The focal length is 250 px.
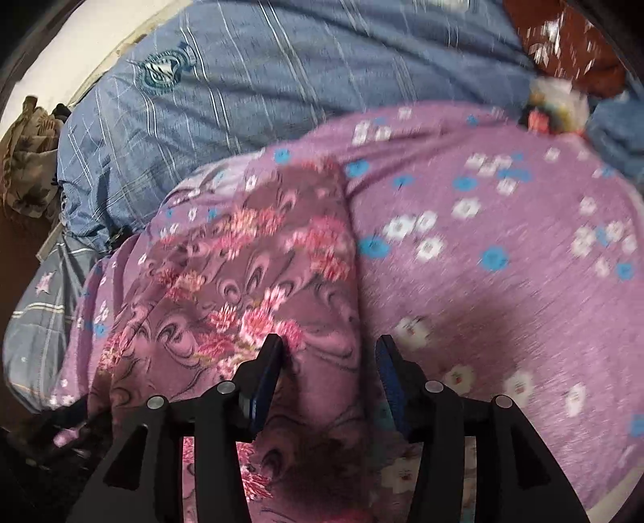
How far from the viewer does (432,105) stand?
277mm

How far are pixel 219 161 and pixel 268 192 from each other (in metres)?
0.23

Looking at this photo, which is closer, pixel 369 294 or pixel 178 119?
pixel 369 294

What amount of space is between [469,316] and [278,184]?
0.615 ft

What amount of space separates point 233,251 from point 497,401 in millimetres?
198

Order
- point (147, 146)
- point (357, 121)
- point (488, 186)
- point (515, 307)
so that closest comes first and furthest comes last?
1. point (515, 307)
2. point (488, 186)
3. point (357, 121)
4. point (147, 146)

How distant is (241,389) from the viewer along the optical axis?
75 mm

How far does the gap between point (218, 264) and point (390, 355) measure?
15.6 cm

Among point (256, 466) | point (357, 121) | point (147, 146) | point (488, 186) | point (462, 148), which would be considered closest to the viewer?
point (256, 466)

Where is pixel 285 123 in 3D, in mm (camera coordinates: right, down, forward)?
(-66, -243, 337)

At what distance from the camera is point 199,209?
33.1 centimetres

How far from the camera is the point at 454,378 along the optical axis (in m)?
0.12

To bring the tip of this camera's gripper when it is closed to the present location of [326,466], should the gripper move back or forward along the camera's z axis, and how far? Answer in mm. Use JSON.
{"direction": "back", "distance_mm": 46}

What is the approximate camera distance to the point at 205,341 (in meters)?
0.14

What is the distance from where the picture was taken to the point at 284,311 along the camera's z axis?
136 millimetres

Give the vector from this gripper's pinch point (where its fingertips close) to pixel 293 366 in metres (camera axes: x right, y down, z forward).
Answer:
(-0.017, 0.008, -0.015)

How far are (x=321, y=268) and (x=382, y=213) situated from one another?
101mm

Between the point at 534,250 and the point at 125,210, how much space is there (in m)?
0.68

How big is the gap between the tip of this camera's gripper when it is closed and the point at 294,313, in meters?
0.03

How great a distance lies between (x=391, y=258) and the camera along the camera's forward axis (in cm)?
18.0

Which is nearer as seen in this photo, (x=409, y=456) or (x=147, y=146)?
(x=409, y=456)

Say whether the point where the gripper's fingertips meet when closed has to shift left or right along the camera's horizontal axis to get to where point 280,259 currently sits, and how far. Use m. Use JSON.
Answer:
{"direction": "left", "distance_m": 0.031}

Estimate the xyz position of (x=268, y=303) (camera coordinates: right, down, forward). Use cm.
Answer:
(-3.5, 1.7, 14.4)

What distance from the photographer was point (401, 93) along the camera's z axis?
0.30 meters

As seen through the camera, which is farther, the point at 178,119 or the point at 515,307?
the point at 178,119

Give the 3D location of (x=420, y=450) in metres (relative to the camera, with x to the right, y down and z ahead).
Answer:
(0.049, 0.093, 0.100)

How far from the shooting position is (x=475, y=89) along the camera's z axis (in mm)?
274
